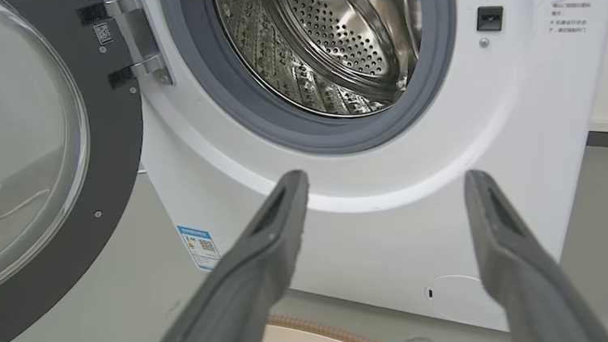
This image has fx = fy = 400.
(1) What is the depth value of the spot at pixel (58,204)? Give it in m. Tell me briefly.
Solution: Looks like 0.511 m.
(2) What's the z-distance of the spot at pixel (402,340) from the camera? Give it in m. Tell me briefly.
Solution: About 0.623 m from the camera.
(3) From the camera, how far is the spot at pixel (474,141)? Give it in m. Tell me briefly.
Solution: I'd say 0.408 m.
(4) Depth of the spot at pixel (9,221) minus depth of the spot at pixel (470,67)? Give it in m. Tell me briefly.
Solution: Depth difference is 0.118 m.
(5) how far the spot at pixel (9,221) from the spot at pixel (474,141)
Give it in m. Tell me briefly.
Solution: Estimated: 0.509 m.
(6) camera distance: the spot at pixel (457,23) less than the spot at pixel (240,69)? (Y/N)
Solution: Y
(7) I want to know how far the spot at pixel (470,67) is from the spot at pixel (457,23). Give it in m. Tell me briefly.
Solution: Approximately 0.045 m.
(8) Quick check: how far is the spot at pixel (402,340) from the spot at pixel (58,204)? Give it in m. Tell me briefly.
Solution: They're about 0.500 m apart.
